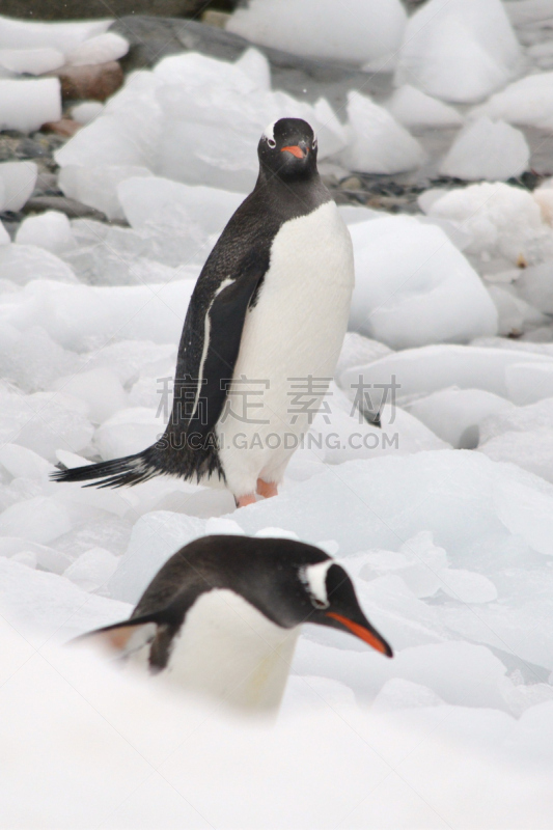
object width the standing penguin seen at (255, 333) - 0.3 m
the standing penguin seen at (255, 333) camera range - 2.5 m
